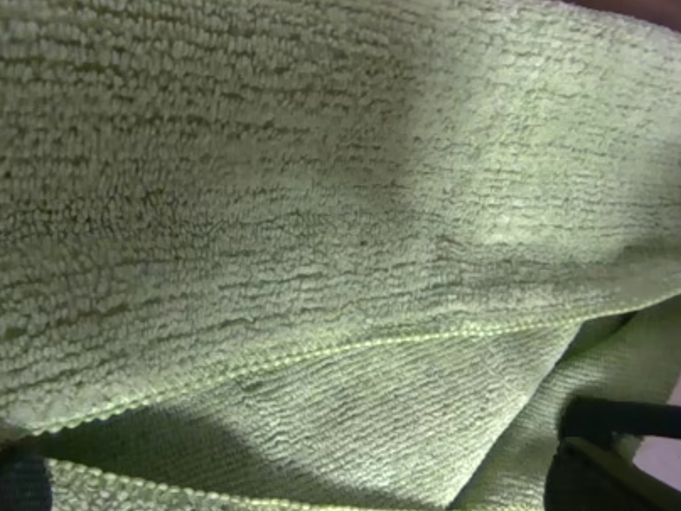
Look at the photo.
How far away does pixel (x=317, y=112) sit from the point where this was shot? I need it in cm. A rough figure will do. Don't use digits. eleven centimetres
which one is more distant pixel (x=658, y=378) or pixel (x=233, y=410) pixel (x=658, y=378)
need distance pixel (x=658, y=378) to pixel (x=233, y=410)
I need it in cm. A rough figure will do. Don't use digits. sixteen centimetres
